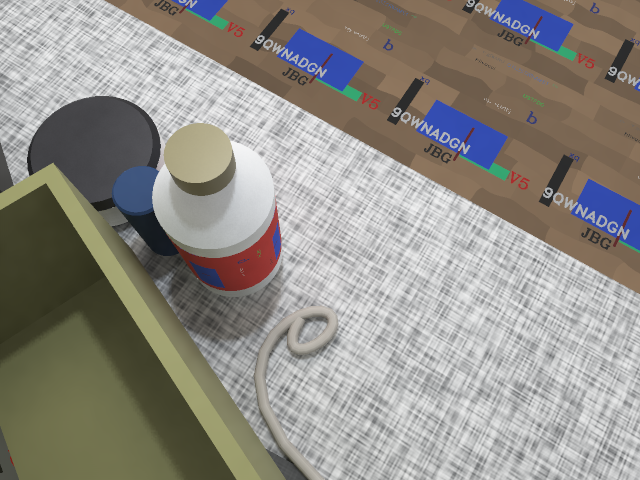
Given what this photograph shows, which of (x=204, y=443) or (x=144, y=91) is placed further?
(x=144, y=91)

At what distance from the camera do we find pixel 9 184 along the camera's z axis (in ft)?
1.22

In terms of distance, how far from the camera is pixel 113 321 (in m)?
0.35

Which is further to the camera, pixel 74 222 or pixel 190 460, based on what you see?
pixel 190 460

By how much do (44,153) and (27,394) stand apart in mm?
149

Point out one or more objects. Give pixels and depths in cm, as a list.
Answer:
- can (97, 147): 35.5 cm

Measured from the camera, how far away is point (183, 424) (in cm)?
32.7

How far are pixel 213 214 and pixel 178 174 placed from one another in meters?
0.03

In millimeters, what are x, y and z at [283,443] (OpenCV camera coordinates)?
(-21, 117, 319)

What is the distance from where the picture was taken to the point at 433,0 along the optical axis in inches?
54.71

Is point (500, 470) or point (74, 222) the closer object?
point (74, 222)

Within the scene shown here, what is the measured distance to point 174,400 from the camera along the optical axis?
332 mm

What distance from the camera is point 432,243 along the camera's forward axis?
37.3 cm

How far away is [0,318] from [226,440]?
7.22 inches

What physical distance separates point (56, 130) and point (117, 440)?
0.20 meters

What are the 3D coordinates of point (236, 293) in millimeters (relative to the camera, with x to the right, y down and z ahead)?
(-53, 34, 350)

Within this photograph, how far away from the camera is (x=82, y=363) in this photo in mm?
339

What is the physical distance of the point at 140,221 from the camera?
0.31 metres
